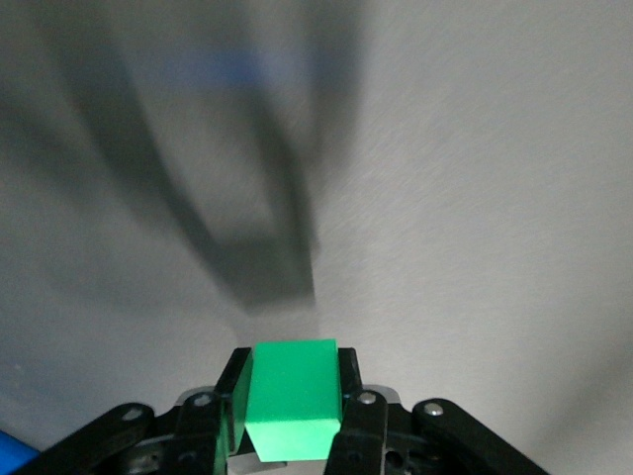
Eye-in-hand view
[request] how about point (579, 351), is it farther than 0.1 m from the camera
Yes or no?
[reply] yes
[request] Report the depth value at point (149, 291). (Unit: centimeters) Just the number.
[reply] 17.6
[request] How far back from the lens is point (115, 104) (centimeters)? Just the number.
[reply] 11.9
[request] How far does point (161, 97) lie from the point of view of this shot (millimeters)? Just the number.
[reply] 119
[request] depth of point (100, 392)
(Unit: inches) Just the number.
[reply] 9.0
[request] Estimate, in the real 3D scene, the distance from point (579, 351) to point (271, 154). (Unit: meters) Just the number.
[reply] 0.235
